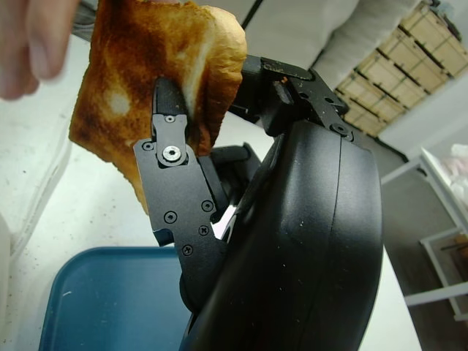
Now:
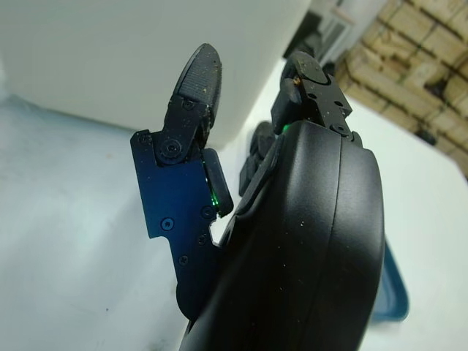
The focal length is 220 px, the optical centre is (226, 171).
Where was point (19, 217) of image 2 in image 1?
out of view
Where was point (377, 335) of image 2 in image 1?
out of view
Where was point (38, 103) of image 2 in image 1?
out of view
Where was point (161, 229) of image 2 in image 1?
on the gripper
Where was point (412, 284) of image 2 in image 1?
out of view
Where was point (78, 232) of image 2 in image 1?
out of view
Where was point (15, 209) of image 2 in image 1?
out of view
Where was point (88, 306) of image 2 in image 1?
out of view
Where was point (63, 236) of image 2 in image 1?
out of view
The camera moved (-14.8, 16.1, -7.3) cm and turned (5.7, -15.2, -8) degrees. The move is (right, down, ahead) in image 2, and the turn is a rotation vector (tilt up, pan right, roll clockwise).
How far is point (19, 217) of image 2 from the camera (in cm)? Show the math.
Same point in image 1: out of view, so can't triangulate
Depth ≈ 17.0 cm
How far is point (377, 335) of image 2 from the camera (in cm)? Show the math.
Same point in image 1: out of view, so can't triangulate
Depth ≈ 21.1 cm
